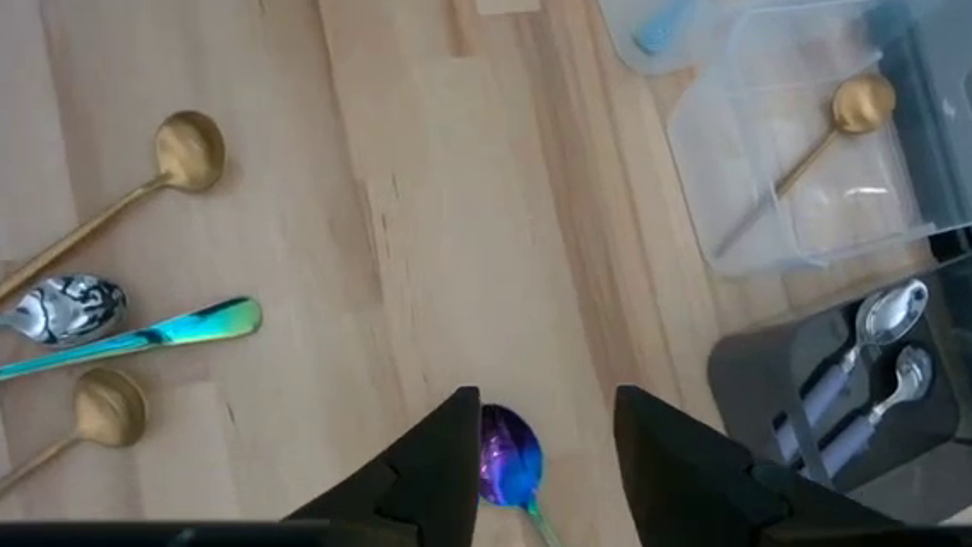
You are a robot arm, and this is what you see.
True or false: from the camera, it is false that the gold spoon at pixel column 190, row 147 is left of the iridescent teal-handled spoon at pixel column 509, row 441? -> False
If this photo were mirrored horizontally, which would appear on the left, the gold spoon at pixel column 190, row 147 or the iridescent teal-handled spoon at pixel column 509, row 441? -> The iridescent teal-handled spoon
